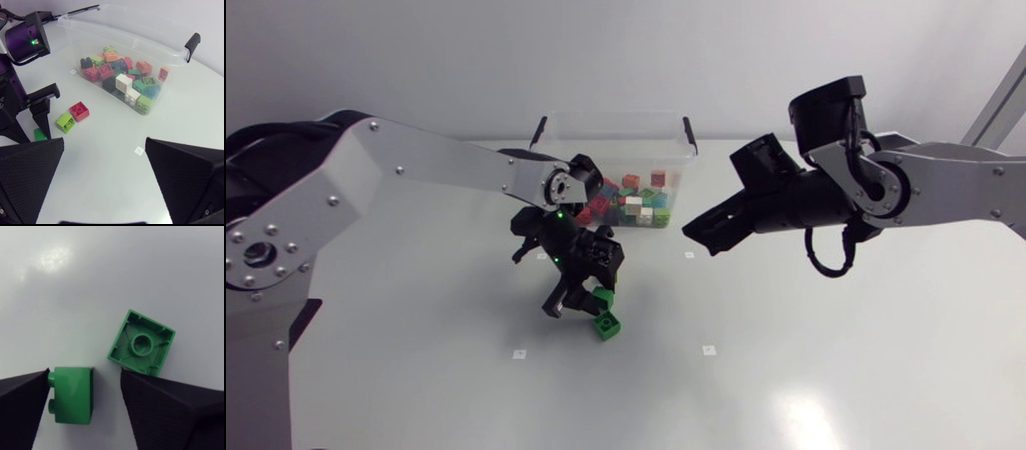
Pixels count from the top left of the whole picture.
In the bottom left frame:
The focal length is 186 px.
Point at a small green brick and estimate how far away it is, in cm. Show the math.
Pixel: (73, 395)
Edges: (53, 395), (93, 395)
Size in pixels = 93 - 53 = 40 px
Physical size: about 2.2 cm
Distance from the camera = focal length * physical size / size in pixels = 186 * 2.2 / 40 = 10.2 cm
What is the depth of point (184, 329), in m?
0.12
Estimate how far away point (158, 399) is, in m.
0.06
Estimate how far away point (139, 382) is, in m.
0.08
